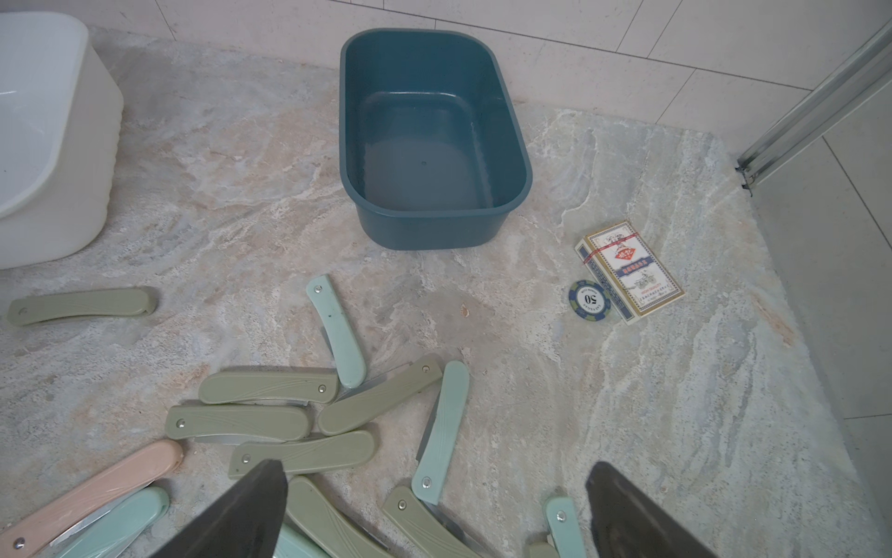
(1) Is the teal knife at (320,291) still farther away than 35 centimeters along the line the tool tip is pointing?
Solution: No
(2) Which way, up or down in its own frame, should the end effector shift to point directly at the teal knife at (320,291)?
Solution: Down
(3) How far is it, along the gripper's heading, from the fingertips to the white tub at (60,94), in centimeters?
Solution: 25.3 centimeters
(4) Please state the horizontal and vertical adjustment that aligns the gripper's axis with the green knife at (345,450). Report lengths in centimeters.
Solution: Left by 6.6 centimeters; down by 11.1 centimeters
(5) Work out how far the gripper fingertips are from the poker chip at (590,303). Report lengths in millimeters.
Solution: 257 millimeters
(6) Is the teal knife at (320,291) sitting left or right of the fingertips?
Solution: Left
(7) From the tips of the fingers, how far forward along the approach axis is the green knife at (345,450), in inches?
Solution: 3.8 inches
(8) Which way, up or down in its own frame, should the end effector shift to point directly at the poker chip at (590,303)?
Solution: Down
